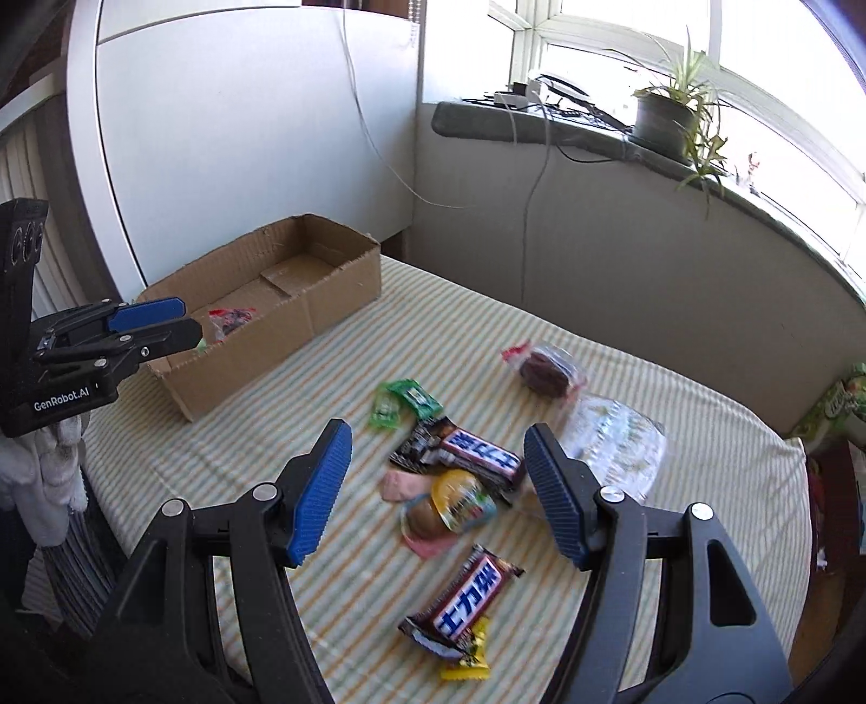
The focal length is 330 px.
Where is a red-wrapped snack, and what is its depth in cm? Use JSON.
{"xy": [545, 367], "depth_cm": 26.8}
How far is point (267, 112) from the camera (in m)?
0.349
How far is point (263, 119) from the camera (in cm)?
35.2
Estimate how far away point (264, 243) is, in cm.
37.9
